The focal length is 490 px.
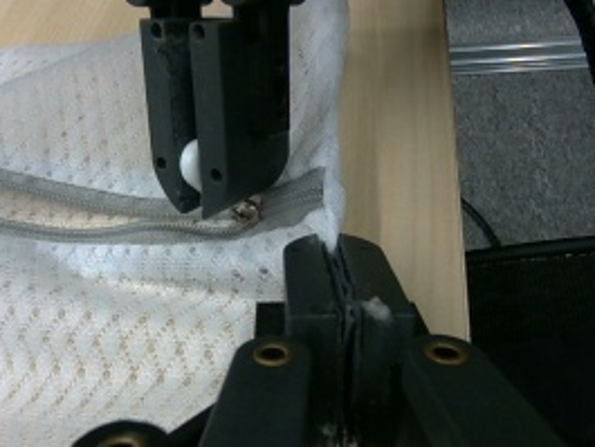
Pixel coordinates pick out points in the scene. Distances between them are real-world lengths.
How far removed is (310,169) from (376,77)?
0.163ft

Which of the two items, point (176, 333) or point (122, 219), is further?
point (122, 219)

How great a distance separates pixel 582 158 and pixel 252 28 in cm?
107.2

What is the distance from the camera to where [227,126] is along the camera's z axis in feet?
0.37

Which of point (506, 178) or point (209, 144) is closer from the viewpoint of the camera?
point (209, 144)

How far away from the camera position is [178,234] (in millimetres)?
134

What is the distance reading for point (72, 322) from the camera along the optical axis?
0.404 feet

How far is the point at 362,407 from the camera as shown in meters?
0.07

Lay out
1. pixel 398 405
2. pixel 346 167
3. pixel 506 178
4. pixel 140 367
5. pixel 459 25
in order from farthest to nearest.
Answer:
1. pixel 459 25
2. pixel 506 178
3. pixel 346 167
4. pixel 140 367
5. pixel 398 405

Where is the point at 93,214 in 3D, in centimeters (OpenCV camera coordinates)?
(-6.2, -0.3, 14.5)

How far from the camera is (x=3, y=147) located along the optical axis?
0.16 meters

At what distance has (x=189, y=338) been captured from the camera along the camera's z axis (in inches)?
4.17

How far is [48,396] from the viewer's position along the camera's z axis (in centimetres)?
11.7

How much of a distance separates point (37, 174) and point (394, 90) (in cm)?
11.8

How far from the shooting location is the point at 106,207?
0.14 metres

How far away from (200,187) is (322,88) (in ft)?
0.18

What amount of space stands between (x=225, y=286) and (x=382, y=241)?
0.04 m

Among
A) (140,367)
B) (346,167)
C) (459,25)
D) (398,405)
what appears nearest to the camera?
(398,405)

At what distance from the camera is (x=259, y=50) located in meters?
0.11

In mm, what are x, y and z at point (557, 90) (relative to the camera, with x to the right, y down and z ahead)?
(593, -302, 1125)

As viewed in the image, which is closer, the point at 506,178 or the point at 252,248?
the point at 252,248

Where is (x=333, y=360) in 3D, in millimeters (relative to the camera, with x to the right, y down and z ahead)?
(5, 20, 70)
